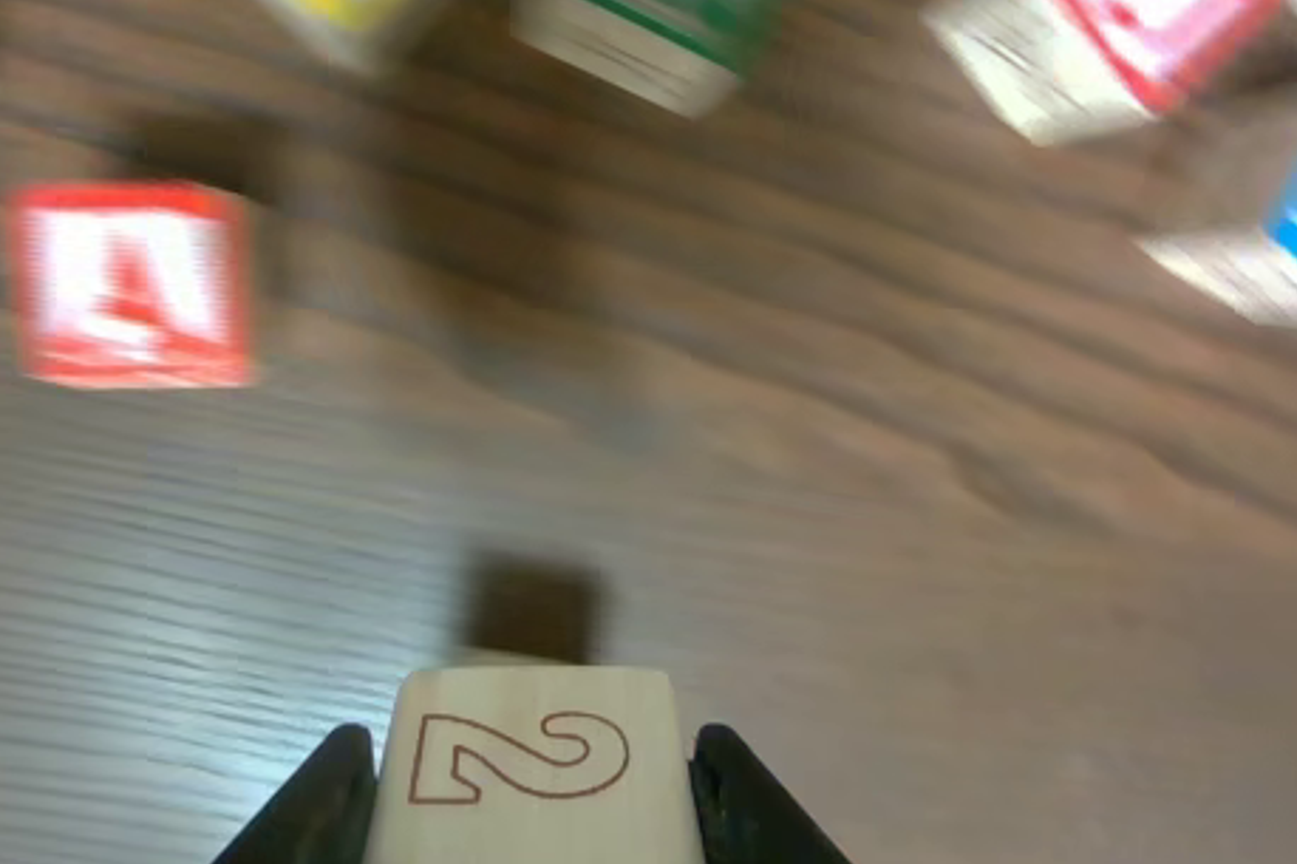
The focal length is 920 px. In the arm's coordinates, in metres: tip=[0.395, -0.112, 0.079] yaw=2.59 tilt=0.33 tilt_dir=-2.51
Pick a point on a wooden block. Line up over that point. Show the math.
Wooden block: at (525, 803)
Spot straight below the gripper: (507, 782)
Error right in the picture: about 0.000 m
Error up in the picture: about 0.005 m (measured parallel to the ground, though from here the point appears below the landing spot)
Picture right, in the arm's axes = (cos(yaw), sin(yaw)) = (cos(2.59), sin(2.59)) = (-0.852, 0.524)
Picture up, in the arm's axes = (-sin(yaw), cos(yaw)) = (-0.524, -0.852)
Move = error right * picture right + error up * picture up = 0.000 * (-0.852, 0.524) + 0.005 * (-0.524, -0.852) = (-0.003, -0.004) m
Goal = tip + move = (0.395, -0.112) + (-0.003, -0.004) = (0.392, -0.116) m
Distance to move = sqrt((-0.003)^2 + (-0.004)^2) = 0.005 m
Lined up before moving (within 0.02 m)? 0.005 < 0.02, so yes
